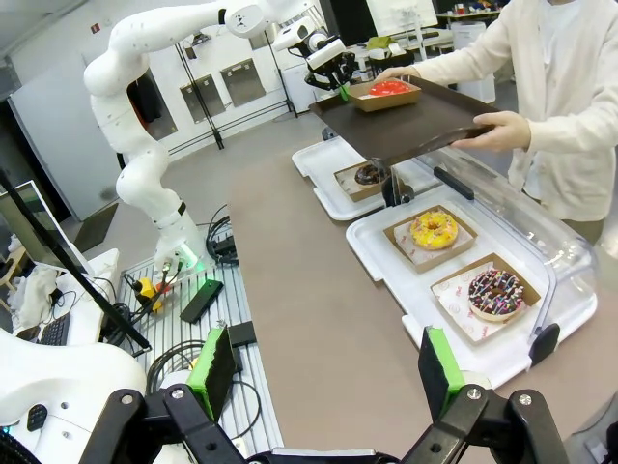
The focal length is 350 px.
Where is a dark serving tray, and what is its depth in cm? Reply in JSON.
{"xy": [393, 135], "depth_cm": 59.1}
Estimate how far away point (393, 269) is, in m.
0.647
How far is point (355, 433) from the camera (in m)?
0.437
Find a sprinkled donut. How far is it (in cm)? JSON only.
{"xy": [496, 292], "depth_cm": 49.2}
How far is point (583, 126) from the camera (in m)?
0.443
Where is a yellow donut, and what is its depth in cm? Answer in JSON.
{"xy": [435, 229], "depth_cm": 65.9}
